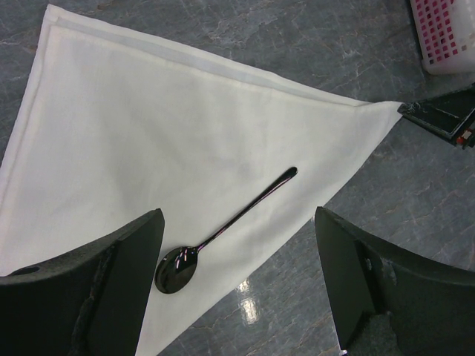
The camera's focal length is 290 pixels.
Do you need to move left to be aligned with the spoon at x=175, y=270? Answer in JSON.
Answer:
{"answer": true}
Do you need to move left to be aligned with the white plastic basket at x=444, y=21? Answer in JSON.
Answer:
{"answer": false}
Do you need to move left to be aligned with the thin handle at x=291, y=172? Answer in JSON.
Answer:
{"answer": false}
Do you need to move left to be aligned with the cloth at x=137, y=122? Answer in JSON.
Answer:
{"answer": true}
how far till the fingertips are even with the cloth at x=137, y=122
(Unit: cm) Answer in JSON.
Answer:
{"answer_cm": 15.5}
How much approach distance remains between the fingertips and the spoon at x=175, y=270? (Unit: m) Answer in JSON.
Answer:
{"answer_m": 0.035}
